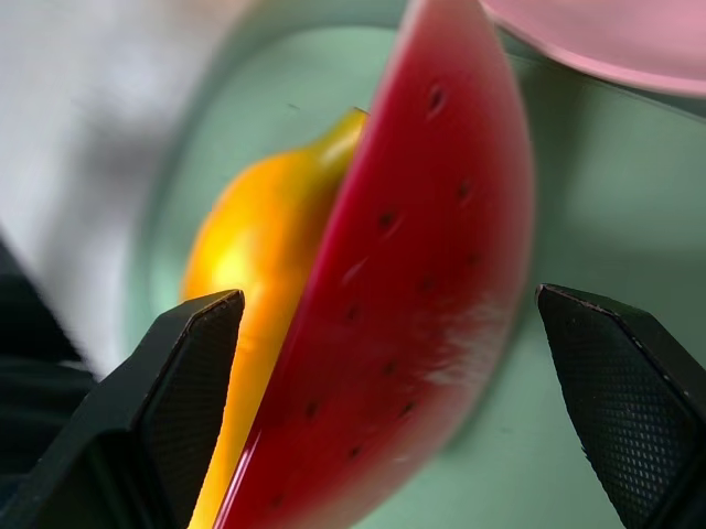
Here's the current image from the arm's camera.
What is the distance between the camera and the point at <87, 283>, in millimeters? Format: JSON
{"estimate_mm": 234}
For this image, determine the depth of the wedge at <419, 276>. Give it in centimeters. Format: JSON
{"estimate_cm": 8.0}
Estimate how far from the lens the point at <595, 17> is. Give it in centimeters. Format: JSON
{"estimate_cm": 10.5}
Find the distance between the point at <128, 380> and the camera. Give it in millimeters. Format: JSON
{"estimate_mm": 62}
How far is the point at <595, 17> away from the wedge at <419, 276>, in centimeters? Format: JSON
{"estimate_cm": 8.2}
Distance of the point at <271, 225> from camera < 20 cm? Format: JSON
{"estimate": true}
